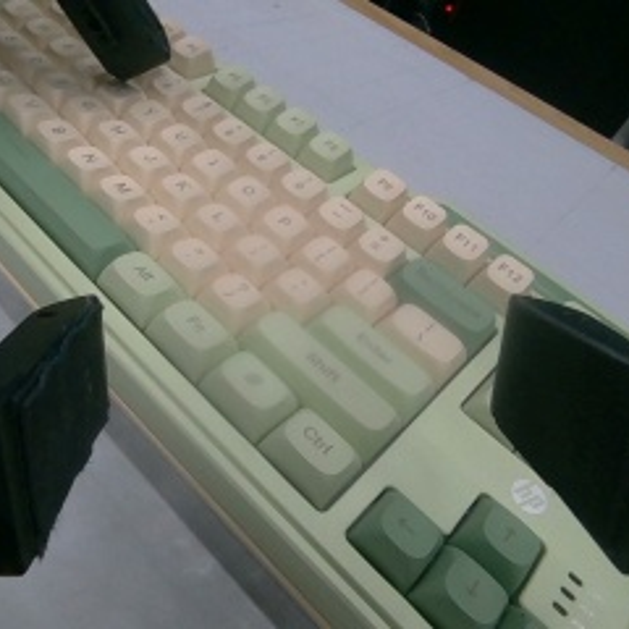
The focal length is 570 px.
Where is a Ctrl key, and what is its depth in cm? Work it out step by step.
Position in the image: (305, 449)
Edge pixels: (280, 424), (341, 485)
Span in the image = sqrt((341 - 280)^2 + (485 - 424)^2) = 86 px
True span ≈ 2.1 cm
Distance from the camera = focal length * true span / span in the image = 570 * 2.1 / 86 = 13.9 cm
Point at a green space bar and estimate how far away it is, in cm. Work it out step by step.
Position in the image: (66, 213)
Edge pixels: (2, 188), (37, 153)
Span in the image = sqrt((37 - 2)^2 + (188 - 153)^2) = 49 px
True span ≈ 1.7 cm
Distance from the camera = focal length * true span / span in the image = 570 * 1.7 / 49 = 19.8 cm
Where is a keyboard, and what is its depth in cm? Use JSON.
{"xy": [305, 292], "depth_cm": 17.9}
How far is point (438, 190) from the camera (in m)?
0.305
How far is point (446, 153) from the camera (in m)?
0.335
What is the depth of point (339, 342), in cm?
17.0
